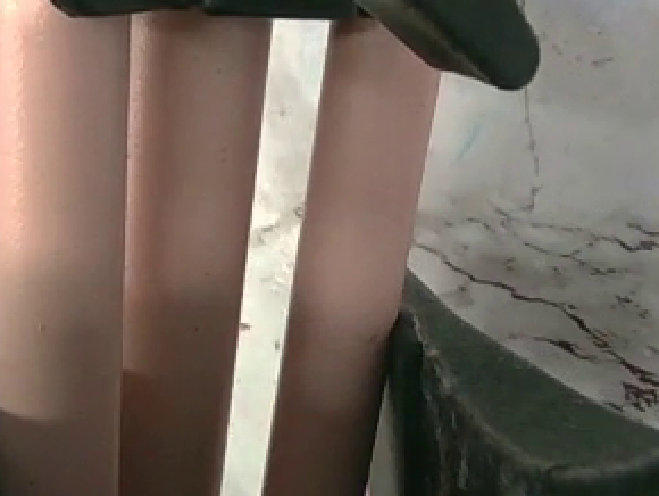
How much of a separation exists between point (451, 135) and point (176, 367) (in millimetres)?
79

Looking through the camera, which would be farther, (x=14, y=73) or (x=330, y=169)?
(x=330, y=169)

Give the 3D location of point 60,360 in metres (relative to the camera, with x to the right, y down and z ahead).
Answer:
(-0.027, 0.011, 0.088)

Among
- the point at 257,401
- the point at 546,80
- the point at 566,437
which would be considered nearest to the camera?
the point at 566,437

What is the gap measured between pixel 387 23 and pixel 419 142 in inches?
0.82

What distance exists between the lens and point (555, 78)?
15.4 cm

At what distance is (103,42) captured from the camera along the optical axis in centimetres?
8.0

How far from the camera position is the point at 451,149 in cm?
16.5

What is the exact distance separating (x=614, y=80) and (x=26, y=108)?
4.05 inches

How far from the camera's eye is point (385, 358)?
4.28 inches

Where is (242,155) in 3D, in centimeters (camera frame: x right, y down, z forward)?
(-1.0, -1.1, 10.1)

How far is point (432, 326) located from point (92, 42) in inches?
2.02

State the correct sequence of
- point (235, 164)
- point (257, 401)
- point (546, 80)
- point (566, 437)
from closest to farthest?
1. point (566, 437)
2. point (235, 164)
3. point (546, 80)
4. point (257, 401)

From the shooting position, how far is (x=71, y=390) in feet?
0.295

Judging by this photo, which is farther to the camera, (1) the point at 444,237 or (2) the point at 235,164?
(1) the point at 444,237

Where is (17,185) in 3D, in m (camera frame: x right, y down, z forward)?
(-0.030, -0.006, 0.082)

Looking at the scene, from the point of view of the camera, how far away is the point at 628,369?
6.13 inches

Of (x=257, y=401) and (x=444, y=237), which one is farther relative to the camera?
(x=257, y=401)

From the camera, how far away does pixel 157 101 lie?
9.6 centimetres

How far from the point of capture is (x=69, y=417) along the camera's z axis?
0.298 feet

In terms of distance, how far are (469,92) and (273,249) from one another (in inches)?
2.11

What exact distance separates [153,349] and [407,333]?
0.030 metres

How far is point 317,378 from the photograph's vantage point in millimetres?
112
